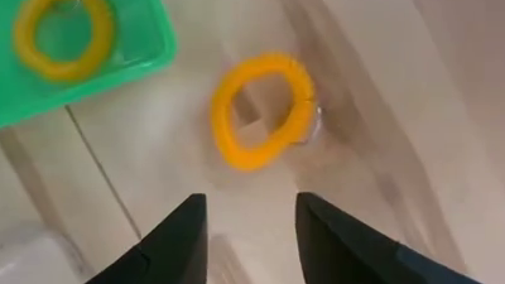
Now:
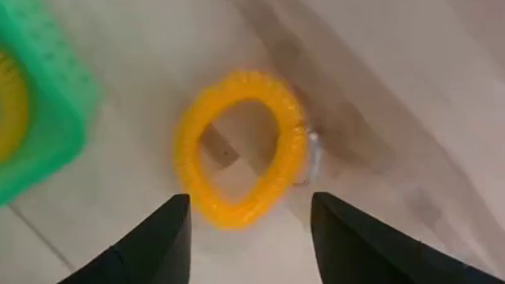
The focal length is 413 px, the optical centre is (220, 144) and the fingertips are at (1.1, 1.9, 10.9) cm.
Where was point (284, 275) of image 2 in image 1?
[271, 218]
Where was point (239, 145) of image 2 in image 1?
[261, 108]
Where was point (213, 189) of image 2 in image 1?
[235, 139]
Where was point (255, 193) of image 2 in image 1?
[264, 148]
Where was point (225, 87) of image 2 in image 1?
[261, 60]
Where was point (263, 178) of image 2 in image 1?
[272, 137]
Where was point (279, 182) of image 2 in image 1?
[284, 142]
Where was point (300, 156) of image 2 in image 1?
[305, 123]
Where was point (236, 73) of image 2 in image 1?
[271, 52]
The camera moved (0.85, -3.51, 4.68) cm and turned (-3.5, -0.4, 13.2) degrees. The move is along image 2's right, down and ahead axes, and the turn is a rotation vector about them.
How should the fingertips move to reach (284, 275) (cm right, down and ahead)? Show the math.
Match in image 1: (271, 218)
Lens distortion: small
Without the rotation = (271, 218) rotated by (3.5, 0.4, -13.2) degrees = (286, 179)
Disparity in y = 179 - 275 = -96 px
Pixels from centre = 179 - 144 = 35 px
Depth = (focal length × move down - pixels from centre × move ahead) / disparity = (413 × (-3.51) - 35 × 4.68) / (-96) = (-1449.63 - 163.8) / (-96) = -1613.43 / (-96) = 16.8 cm
Right of the camera = (x - centre x) × depth / focal length = (284 - 220) × 16.8 / 413 = 2.6 cm
Down from the camera = (y - centre y) × depth / focal length = (275 - 144) × 16.8 / 413 = 5.3 cm
Offset = (right, down, depth) - fingertips = (2.6, 5.3, 16.8) - (1.1, 1.9, 10.9) = (1.5, 3.4, 5.9) cm
Is that point where the fingertips would close? no
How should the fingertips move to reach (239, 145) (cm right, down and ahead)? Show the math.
Match in image 1: (261, 108)
Lens distortion: small
Without the rotation = (261, 108) rotated by (3.5, 0.4, -13.2) degrees = (252, 74)
Disparity in y = 74 - 145 = -71 px
Pixels from centre = 74 - 144 = -70 px
Depth = (focal length × move down - pixels from centre × move ahead) / disparity = (413 × (-3.51) - (-70) × 4.68) / (-71) = (-1449.63 - (-327.6)) / (-71) = -1122.03 / (-71) = 15.8 cm
Right of the camera = (x - centre x) × depth / focal length = (239 - 220) × 15.8 / 413 = 0.7 cm
Down from the camera = (y - centre y) × depth / focal length = (145 - 144) × 15.8 / 413 = 0.0 cm
Offset = (right, down, depth) - fingertips = (0.7, 0.0, 15.8) - (1.1, 1.9, 10.9) = (-0.4, -1.9, 4.9) cm
Is that point where the fingertips would close? no
